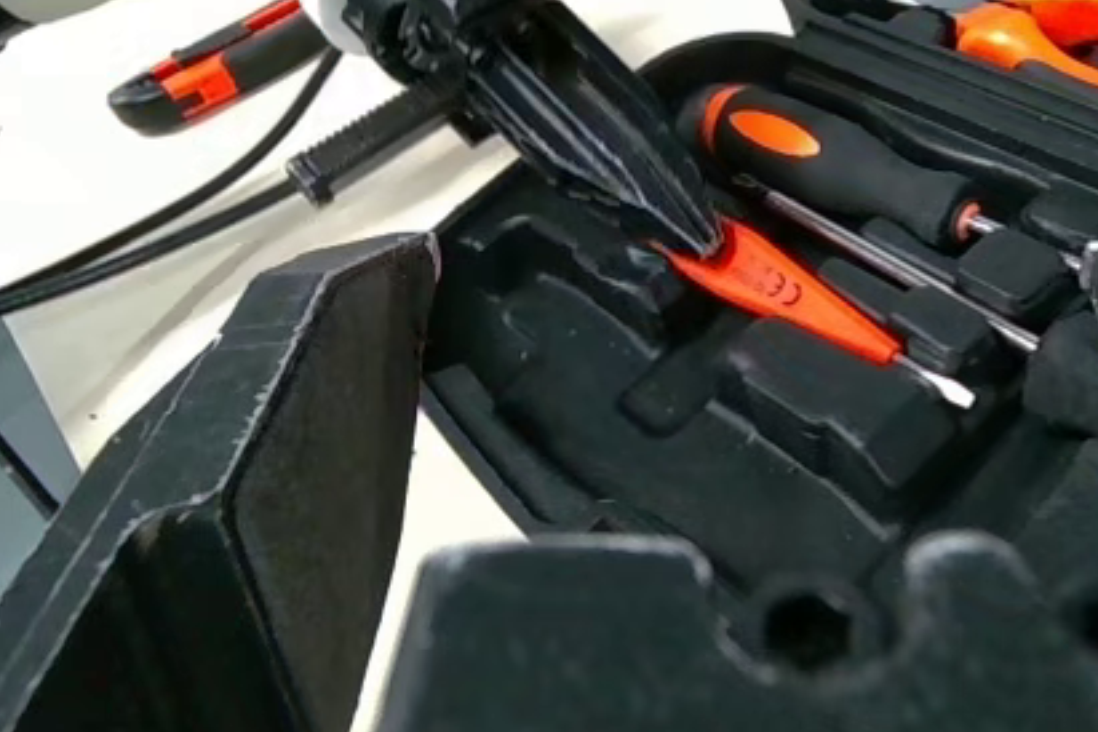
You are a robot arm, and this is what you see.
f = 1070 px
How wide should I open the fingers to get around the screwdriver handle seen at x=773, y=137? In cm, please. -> 2.4cm
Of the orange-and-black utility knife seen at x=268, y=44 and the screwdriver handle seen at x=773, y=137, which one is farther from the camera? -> the orange-and-black utility knife
